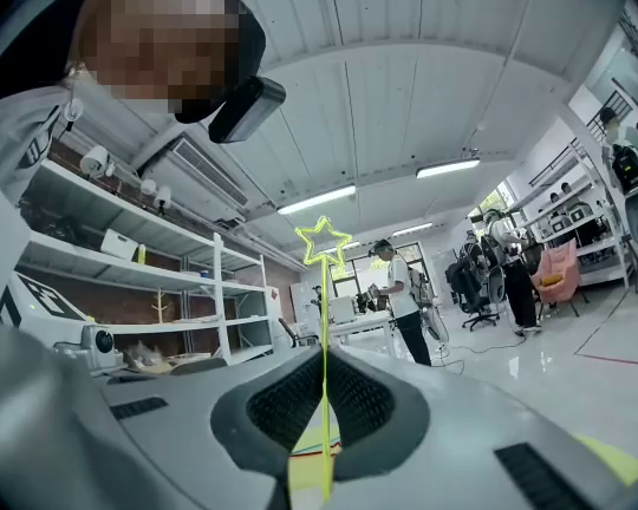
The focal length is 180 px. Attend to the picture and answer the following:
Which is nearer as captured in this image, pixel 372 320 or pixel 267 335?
pixel 372 320

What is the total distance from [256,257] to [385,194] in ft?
10.549

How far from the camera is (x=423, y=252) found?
17.886ft

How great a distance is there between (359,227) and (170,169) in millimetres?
4246

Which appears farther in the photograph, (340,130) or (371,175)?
(371,175)

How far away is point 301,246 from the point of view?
489.5 centimetres

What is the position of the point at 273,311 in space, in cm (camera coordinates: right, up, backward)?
(-78.2, -96.1, -293.3)

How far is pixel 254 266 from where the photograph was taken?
2952 mm

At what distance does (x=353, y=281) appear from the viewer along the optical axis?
5177 millimetres

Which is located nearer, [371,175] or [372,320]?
[372,320]

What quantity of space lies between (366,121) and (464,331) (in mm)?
3719

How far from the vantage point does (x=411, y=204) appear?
13.014 feet

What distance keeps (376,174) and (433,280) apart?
4.343 m

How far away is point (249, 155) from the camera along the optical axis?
2.069 m

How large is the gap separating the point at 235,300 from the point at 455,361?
10.968ft

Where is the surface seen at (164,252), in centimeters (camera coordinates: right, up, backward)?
(-184.4, 3.8, -176.2)

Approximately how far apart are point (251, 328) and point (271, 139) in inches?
109.06

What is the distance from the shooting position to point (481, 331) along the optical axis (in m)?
2.181

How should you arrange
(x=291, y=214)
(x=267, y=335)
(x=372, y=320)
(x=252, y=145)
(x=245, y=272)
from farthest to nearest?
1. (x=291, y=214)
2. (x=245, y=272)
3. (x=267, y=335)
4. (x=252, y=145)
5. (x=372, y=320)

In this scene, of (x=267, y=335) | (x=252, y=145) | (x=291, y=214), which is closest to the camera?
(x=252, y=145)

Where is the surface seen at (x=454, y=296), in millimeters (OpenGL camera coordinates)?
(4427, -1379, -4897)

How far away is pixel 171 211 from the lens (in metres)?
2.043

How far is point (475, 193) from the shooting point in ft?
12.236
